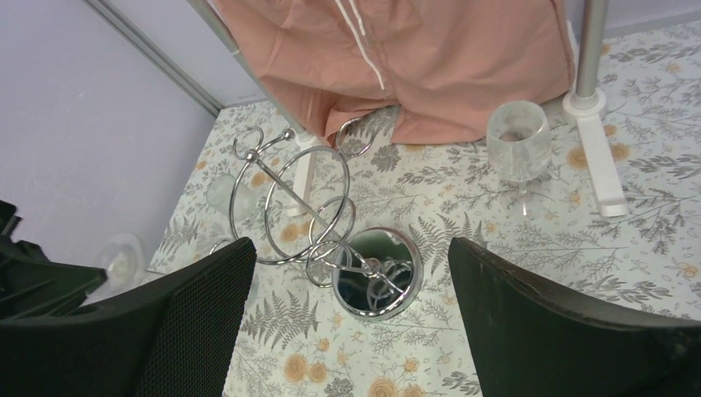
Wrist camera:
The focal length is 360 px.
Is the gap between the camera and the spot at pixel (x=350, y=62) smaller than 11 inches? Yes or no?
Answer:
no
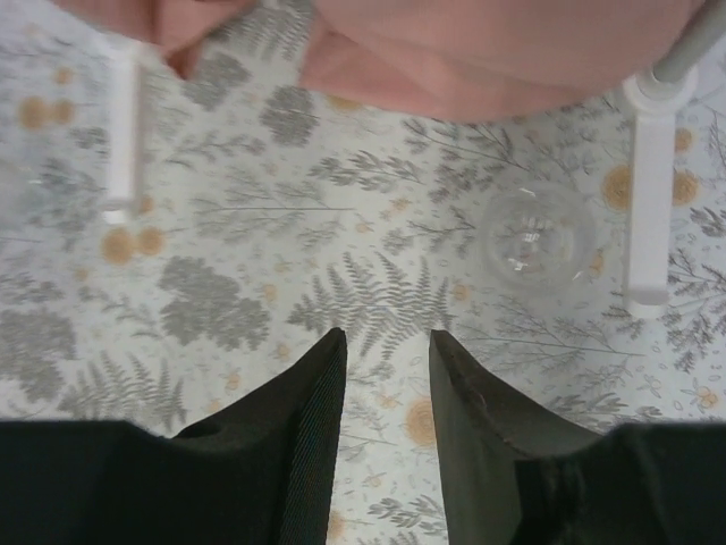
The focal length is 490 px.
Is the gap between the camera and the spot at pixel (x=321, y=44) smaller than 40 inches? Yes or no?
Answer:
yes
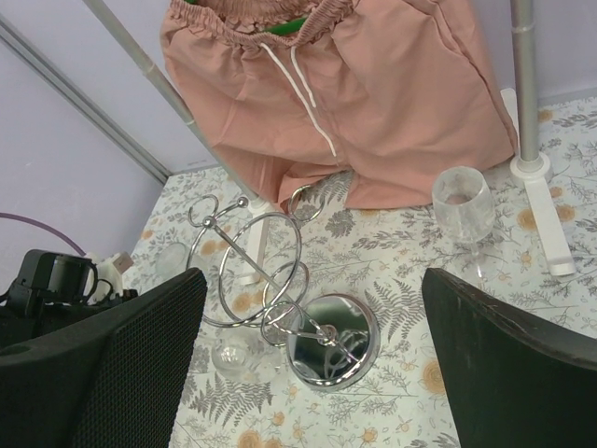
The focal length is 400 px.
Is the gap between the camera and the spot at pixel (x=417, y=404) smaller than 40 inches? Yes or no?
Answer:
yes
